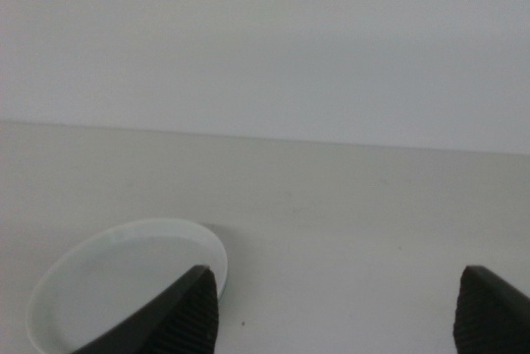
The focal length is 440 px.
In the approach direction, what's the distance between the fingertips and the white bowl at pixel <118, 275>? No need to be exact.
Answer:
30 centimeters
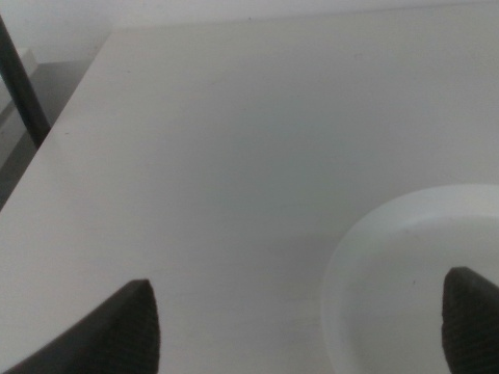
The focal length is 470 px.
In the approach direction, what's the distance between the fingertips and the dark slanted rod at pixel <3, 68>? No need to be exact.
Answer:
28 centimeters
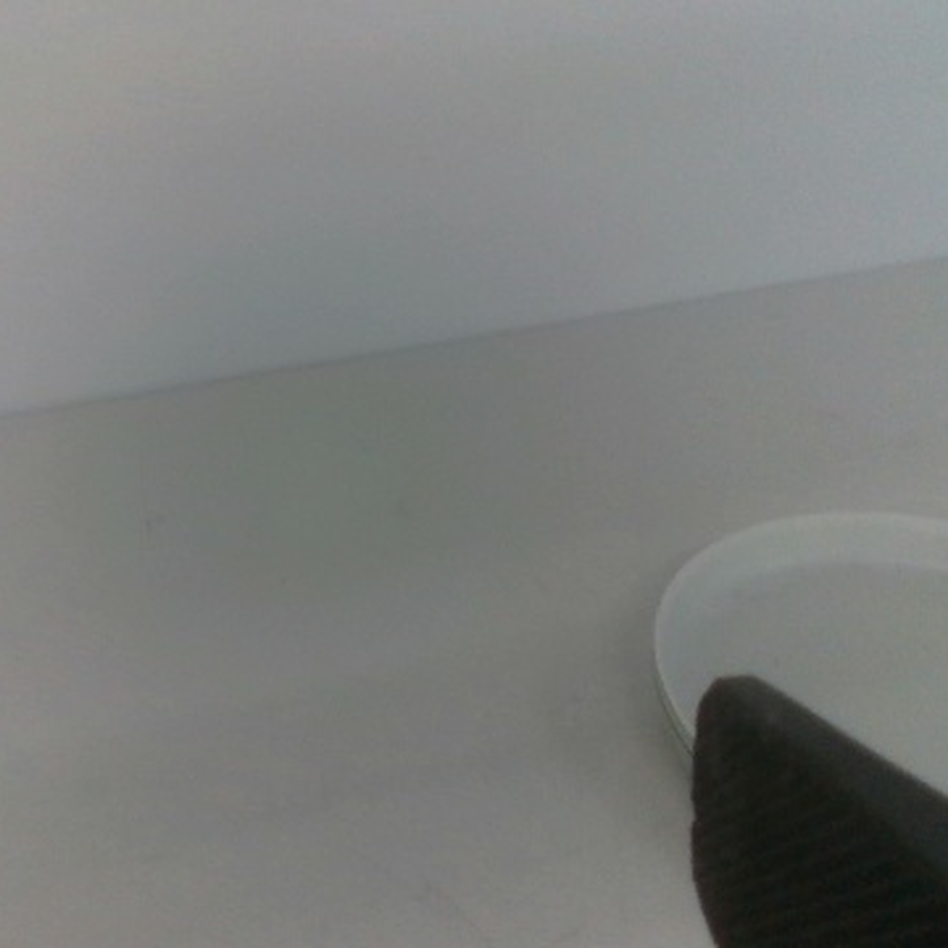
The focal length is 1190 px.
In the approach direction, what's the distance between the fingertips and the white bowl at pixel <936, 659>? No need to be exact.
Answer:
31 centimeters
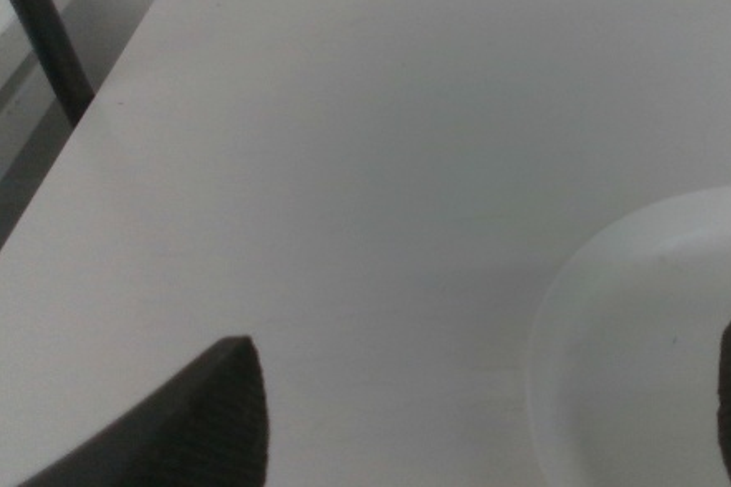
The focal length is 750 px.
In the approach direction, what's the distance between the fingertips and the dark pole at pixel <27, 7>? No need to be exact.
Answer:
28 centimeters
